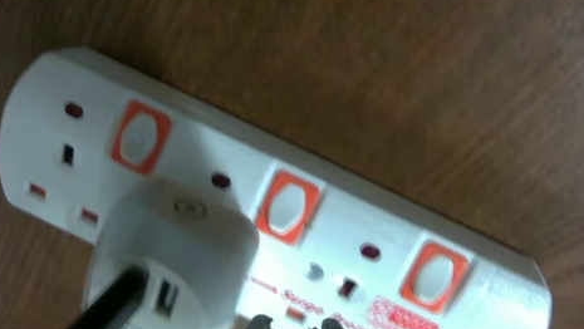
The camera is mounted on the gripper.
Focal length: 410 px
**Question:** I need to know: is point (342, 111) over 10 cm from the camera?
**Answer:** yes

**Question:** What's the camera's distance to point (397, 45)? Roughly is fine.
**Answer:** 13 cm

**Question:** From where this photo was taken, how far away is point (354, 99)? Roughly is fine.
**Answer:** 14 cm

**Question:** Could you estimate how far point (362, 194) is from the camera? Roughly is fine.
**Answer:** 14 cm

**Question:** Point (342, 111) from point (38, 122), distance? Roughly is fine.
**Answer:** 11 cm

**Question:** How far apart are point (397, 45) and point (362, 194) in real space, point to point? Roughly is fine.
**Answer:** 5 cm

